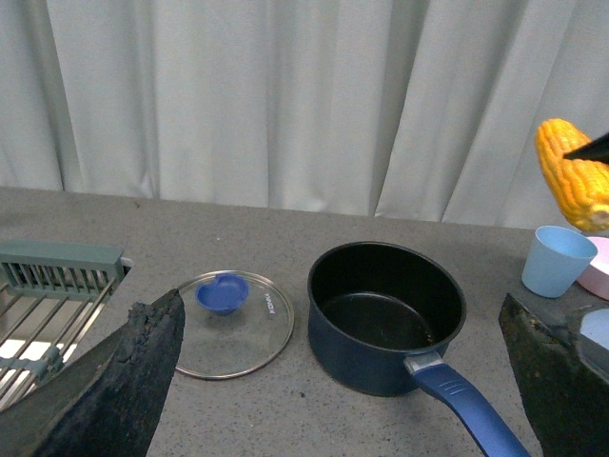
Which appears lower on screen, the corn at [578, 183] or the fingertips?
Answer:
the fingertips
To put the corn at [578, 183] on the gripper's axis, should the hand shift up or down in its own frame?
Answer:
down
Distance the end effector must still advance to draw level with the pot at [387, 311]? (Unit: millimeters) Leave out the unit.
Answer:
303
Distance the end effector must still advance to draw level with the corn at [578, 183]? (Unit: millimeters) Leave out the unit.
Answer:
217
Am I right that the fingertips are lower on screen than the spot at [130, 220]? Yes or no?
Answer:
yes
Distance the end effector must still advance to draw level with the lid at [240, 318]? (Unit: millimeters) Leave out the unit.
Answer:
284
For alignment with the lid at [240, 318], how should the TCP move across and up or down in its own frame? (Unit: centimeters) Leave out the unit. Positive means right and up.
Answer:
(-9.0, -26.6)
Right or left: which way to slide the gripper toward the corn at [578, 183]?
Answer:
right
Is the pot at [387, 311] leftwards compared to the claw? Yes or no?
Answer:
no
